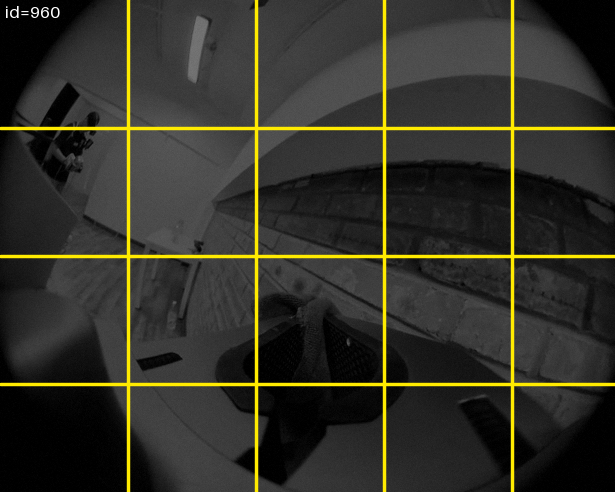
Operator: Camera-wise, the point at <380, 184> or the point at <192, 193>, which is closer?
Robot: point at <380, 184>
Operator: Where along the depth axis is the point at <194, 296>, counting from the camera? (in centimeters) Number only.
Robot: 104.7
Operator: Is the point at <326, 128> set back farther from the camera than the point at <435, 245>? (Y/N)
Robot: Y
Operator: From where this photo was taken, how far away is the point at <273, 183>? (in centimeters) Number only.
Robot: 43.5
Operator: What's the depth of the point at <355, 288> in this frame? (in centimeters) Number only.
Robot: 19.3
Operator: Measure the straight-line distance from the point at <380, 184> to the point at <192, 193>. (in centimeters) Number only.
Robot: 339.2
